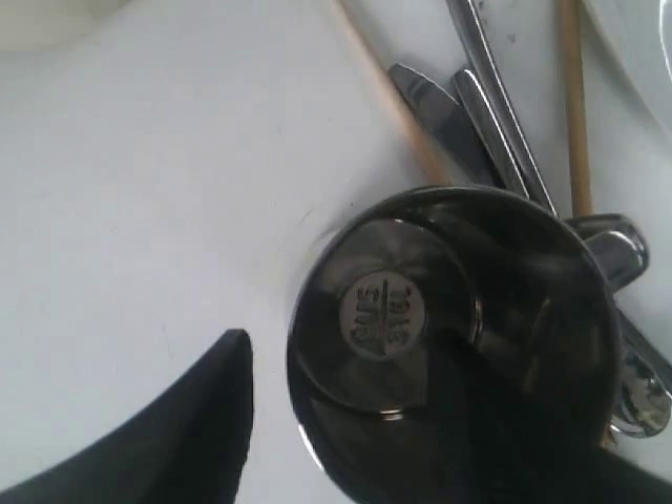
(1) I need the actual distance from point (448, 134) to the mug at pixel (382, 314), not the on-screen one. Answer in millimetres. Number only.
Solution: 75
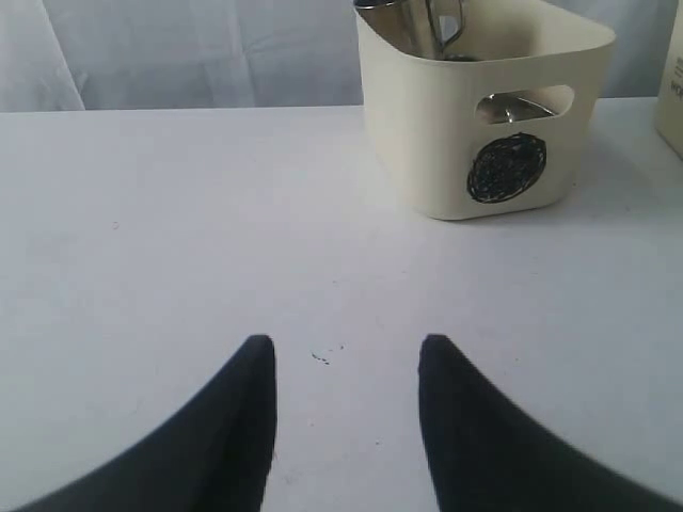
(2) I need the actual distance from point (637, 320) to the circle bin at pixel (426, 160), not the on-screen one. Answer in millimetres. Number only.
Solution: 186
